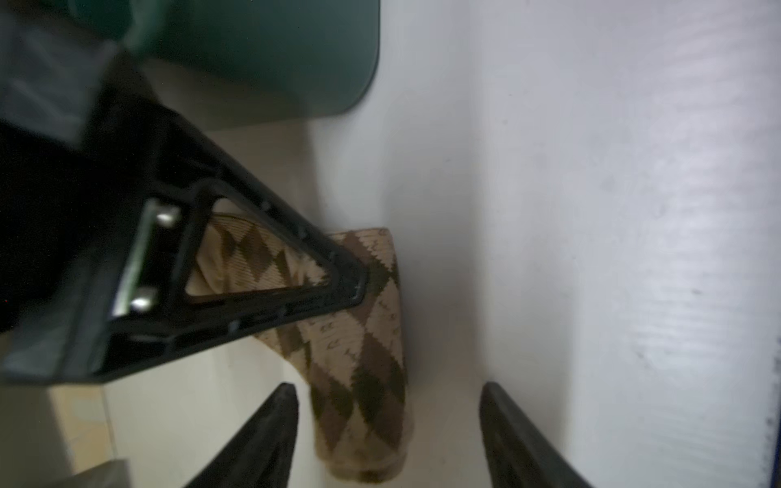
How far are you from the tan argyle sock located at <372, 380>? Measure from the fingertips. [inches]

0.4

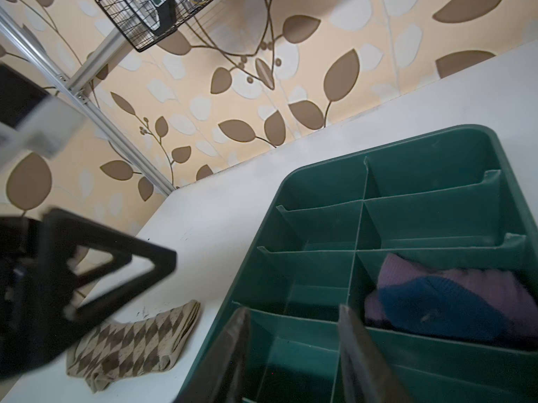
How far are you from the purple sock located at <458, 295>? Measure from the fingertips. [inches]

4.3

